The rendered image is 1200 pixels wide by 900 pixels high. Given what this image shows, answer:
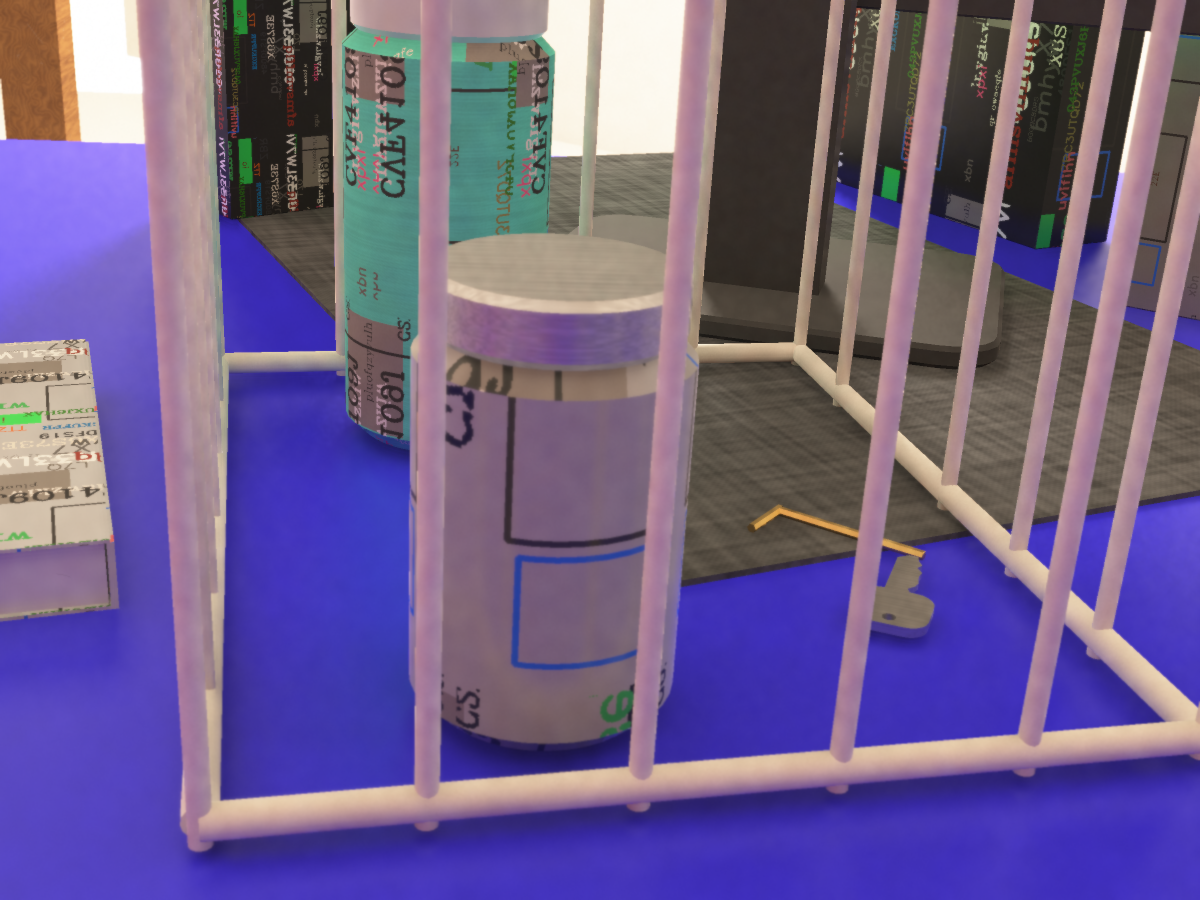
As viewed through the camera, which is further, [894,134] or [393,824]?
[894,134]

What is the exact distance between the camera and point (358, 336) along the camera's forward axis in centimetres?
49.9

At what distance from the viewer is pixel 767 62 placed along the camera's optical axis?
64.7 cm

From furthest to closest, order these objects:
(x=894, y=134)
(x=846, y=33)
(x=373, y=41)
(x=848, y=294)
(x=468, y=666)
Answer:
(x=894, y=134) → (x=846, y=33) → (x=848, y=294) → (x=373, y=41) → (x=468, y=666)

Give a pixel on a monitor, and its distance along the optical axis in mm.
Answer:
(779, 184), 665 mm

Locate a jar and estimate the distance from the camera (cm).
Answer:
(549, 486), 31.3 cm

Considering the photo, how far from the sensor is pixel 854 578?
31.7 centimetres

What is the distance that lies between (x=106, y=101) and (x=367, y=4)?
15.613 ft

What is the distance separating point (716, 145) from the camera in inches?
26.23

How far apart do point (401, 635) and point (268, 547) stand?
6.6cm

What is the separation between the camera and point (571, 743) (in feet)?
1.112

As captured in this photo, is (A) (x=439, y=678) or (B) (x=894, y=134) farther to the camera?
(B) (x=894, y=134)

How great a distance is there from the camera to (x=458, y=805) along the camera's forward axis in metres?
0.313

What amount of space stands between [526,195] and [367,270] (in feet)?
0.189

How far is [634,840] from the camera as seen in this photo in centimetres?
31.9

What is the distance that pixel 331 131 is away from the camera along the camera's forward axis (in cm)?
81.1

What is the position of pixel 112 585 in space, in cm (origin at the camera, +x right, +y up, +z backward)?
(-13.1, -3.6, -39.7)

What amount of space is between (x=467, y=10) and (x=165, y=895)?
0.274 meters

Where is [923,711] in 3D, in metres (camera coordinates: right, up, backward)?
(0.082, -0.066, -0.374)
